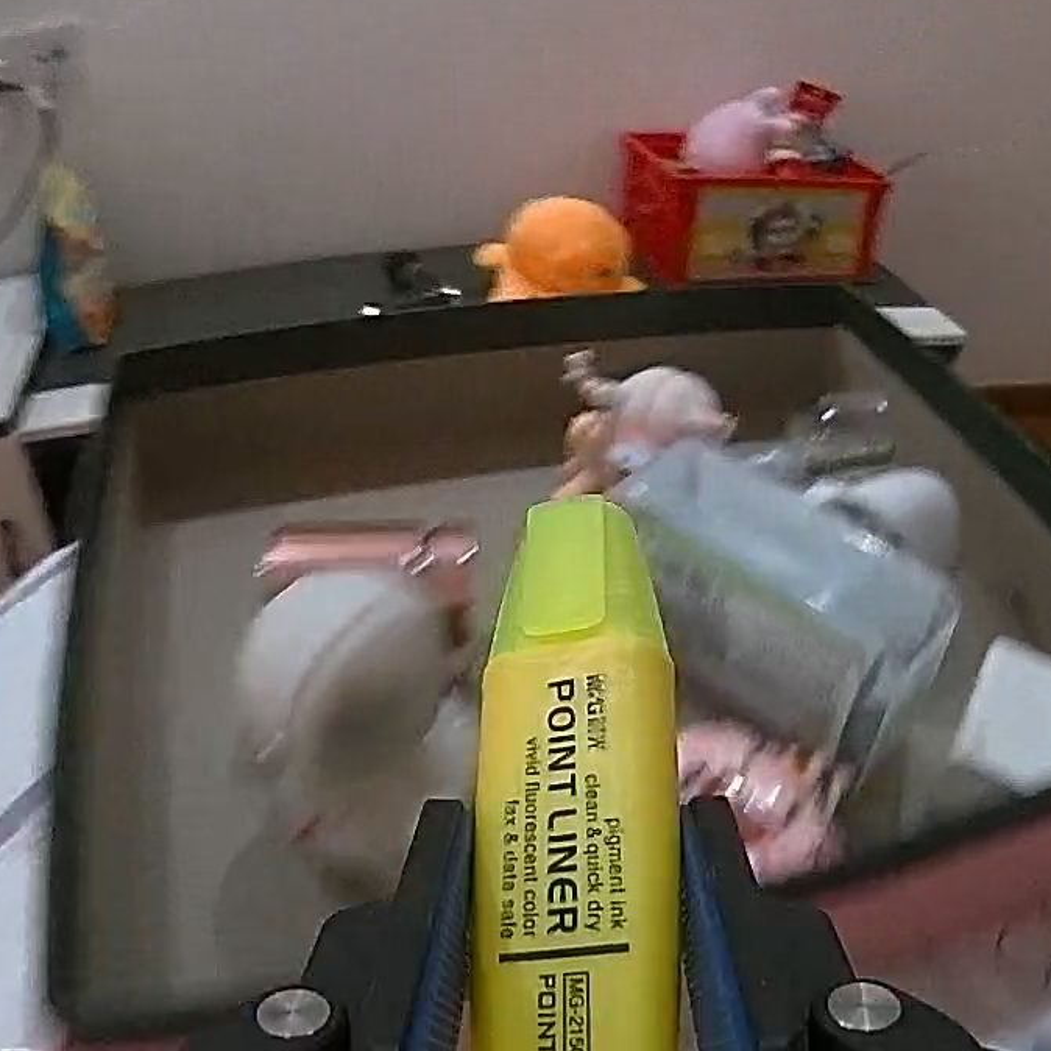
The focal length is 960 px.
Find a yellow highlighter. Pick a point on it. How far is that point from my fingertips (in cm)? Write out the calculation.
Where the fingertips would meet: at (563, 831), depth ≈ 13.1 cm
Yellow highlighter: at (577, 881), depth ≈ 10.3 cm
Forward = object depth - fingertip depth = 10.3 - 13.1 = -2.8 cm
Right of the fingertips ≈ 0.2 cm
Down from the fingertips ≈ -0.2 cm
Total distance = √(forward² + right² + down²) = √((-2.8)² + 0.2² + (-0.2)²) = 2.8 cm
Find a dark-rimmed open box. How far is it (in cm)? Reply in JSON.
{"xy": [91, 554], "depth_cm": 22.9}
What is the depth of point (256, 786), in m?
0.235
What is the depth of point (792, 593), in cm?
21.4
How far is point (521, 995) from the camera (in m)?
0.098
